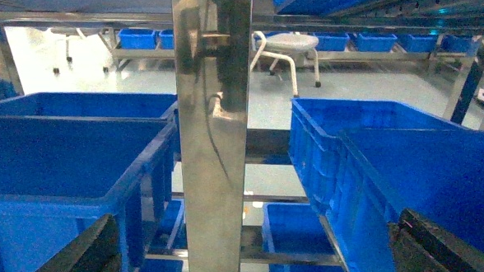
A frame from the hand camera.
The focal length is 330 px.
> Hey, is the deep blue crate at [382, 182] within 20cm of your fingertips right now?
No.
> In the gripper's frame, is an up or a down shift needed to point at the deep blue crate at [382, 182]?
Down.
